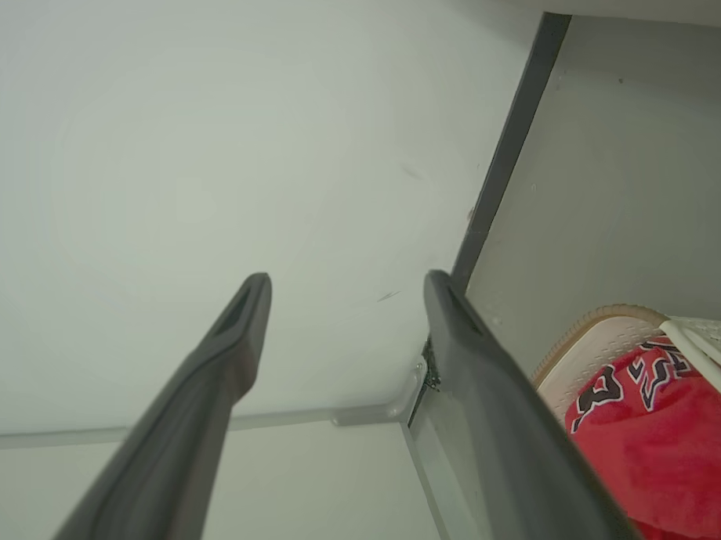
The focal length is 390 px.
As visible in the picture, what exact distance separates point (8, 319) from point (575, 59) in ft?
3.13

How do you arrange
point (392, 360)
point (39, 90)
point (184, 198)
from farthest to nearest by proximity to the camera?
point (392, 360) > point (184, 198) > point (39, 90)

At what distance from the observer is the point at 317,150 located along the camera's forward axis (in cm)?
56.2

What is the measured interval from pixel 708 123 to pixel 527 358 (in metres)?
0.39

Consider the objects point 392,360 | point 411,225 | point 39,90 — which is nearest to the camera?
point 39,90

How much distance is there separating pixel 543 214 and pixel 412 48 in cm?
31.4

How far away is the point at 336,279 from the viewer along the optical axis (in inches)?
28.17

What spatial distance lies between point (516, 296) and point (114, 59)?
2.202 feet

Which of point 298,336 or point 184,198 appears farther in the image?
point 298,336

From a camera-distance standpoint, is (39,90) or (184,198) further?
(184,198)

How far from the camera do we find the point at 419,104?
0.57 meters

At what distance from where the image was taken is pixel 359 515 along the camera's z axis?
757 mm

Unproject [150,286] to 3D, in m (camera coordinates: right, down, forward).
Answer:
(-0.348, 0.026, 0.617)

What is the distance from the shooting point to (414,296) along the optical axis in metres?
0.80

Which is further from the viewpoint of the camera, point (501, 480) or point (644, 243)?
point (644, 243)

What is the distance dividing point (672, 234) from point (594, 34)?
0.934 feet

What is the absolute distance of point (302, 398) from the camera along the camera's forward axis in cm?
89.4

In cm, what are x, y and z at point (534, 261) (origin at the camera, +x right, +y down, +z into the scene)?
(27.4, -1.5, 63.9)

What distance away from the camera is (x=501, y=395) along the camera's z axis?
7.3 centimetres

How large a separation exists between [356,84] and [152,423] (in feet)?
1.76

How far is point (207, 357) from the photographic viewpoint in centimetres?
7.8

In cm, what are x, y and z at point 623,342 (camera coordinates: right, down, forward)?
(25.3, 7.0, 39.2)

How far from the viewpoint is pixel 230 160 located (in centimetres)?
53.3
